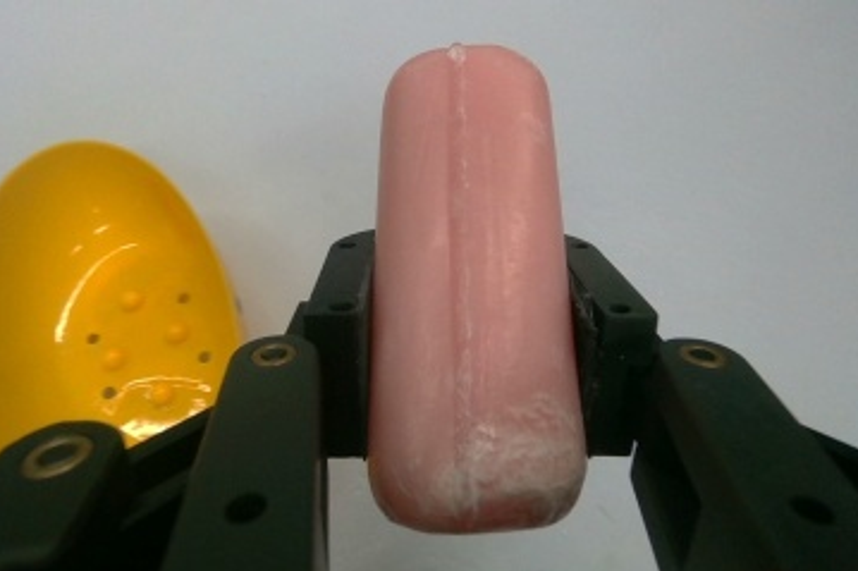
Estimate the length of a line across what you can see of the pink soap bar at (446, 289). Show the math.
Real size ~ 3.3 cm
Edges: (374, 289), (567, 289)
Apparent size = 567 - 374 = 193 px
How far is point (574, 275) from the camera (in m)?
0.09
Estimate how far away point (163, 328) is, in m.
0.18
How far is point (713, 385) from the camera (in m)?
0.07
